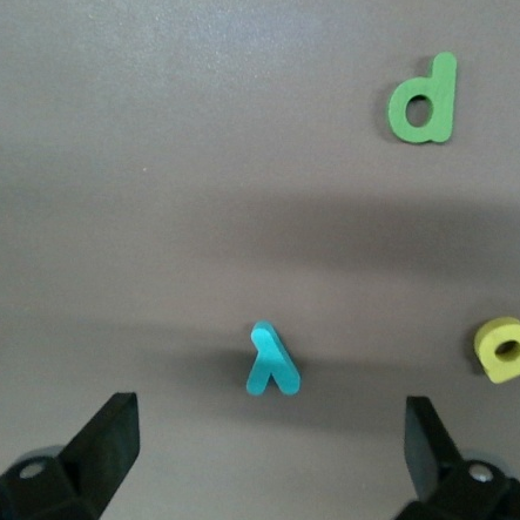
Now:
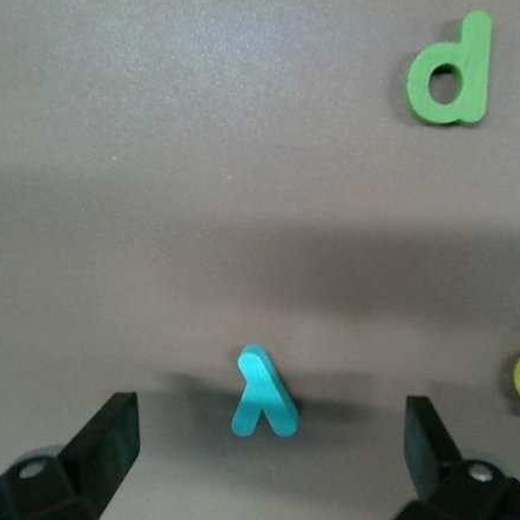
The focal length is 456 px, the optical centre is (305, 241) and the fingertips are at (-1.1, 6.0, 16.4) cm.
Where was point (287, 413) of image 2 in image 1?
[291, 375]
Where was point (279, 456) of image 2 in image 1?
[286, 405]
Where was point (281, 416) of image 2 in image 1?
[286, 378]
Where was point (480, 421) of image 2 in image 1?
[448, 381]
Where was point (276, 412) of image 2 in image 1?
[282, 375]
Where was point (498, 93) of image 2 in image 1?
[462, 117]
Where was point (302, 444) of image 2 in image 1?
[304, 398]
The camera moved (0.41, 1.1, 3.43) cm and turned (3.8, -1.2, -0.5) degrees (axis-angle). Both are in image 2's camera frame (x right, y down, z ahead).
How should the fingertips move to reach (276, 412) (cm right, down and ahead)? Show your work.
Same point in image 1: (282, 375)
Lens distortion: small
Corrected for the turn = (282, 375) rotated by (-3.8, 1.2, 0.5) degrees = (290, 408)
Parallax in x = 290 − 276 = 14 px
Pixels from centre = 290 − 305 = -15 px
Depth = (focal length × move right − pixels from centre × move ahead) ÷ parallax = (456 × 0.41 − (-15) × 3.43) ÷ 14 = (186.96 − (-51.45)) ÷ 14 = 238.41 ÷ 14 = 17.0 cm
Right of the camera = (x − centre x) × depth ÷ focal length = (276 − 305) × 17.0 ÷ 456 = -1.1 cm
Down from the camera = (y − centre y) × depth ÷ focal length = (412 − 241) × 17.0 ÷ 456 = 6.4 cm
Offset = (right, down, depth) − fingertips = (-1.1, 6.4, 17.0) − (-1.1, 6.0, 16.4) = (0.0, 0.4, 0.6) cm
If I closed now, would that point be between the fingertips? maybe
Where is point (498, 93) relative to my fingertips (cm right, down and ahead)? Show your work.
Same point in image 1: (462, 117)
Lens distortion: small
Corrected for the turn = (462, 117) rotated by (-3.8, 1.2, 0.5) degrees = (471, 150)
Parallax in y = 150 − 93 = 57 px
Pixels from centre = 150 − 241 = -91 px
Depth = (focal length × move down − pixels from centre × move ahead) ÷ parallax = (456 × 1.1 − (-91) × 3.43) ÷ 57 = (501.6 − (-312.13)) ÷ 57 = 813.73 ÷ 57 = 14.3 cm
Right of the camera = (x − centre x) × depth ÷ focal length = (498 − 305) × 14.3 ÷ 456 = 6.1 cm
Down from the camera = (y − centre y) × depth ÷ focal length = (93 − 241) × 14.3 ÷ 456 = -4.6 cm
Offset = (right, down, depth) − fingertips = (6.1, -4.6, 14.3) − (-1.1, 6.0, 16.4) = (7.2, -10.6, -2.1) cm
If I closed now, would that point be between the fingertips? no
